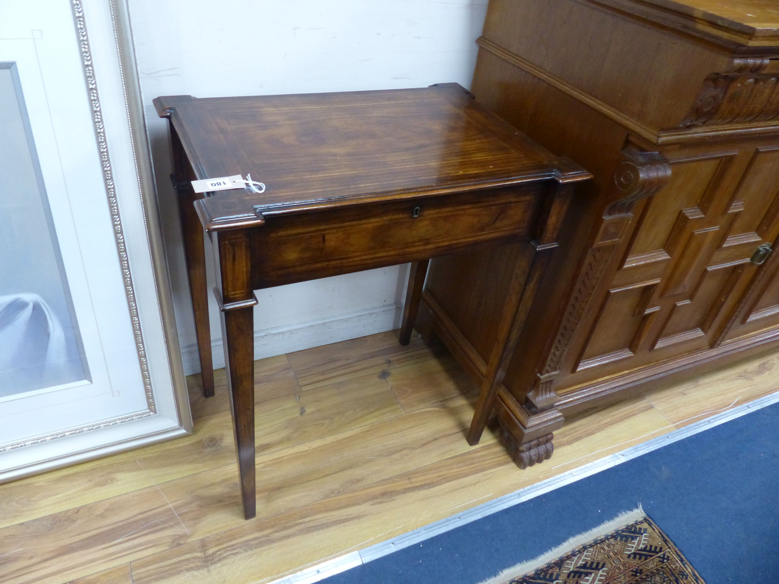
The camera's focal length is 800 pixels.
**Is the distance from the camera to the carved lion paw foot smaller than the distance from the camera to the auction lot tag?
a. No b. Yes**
a. No

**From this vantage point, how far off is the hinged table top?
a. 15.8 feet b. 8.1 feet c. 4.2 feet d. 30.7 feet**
c. 4.2 feet

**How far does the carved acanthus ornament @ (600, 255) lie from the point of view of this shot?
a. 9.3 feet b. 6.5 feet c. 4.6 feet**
c. 4.6 feet

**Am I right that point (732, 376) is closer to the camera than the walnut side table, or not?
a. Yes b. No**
b. No

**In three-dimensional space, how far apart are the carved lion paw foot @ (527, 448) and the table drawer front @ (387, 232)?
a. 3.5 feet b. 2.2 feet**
b. 2.2 feet

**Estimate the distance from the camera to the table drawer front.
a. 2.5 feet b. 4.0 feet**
b. 4.0 feet

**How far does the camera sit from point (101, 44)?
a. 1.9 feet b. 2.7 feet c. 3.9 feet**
c. 3.9 feet

